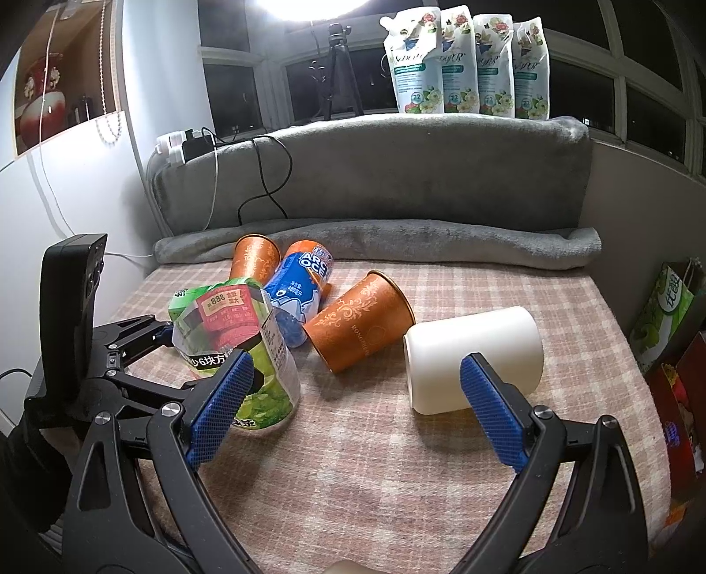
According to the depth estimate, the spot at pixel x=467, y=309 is 290 mm from the camera.
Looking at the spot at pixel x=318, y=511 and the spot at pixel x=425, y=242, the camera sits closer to the spot at pixel x=318, y=511.
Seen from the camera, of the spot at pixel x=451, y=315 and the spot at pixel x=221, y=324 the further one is the spot at pixel x=451, y=315.
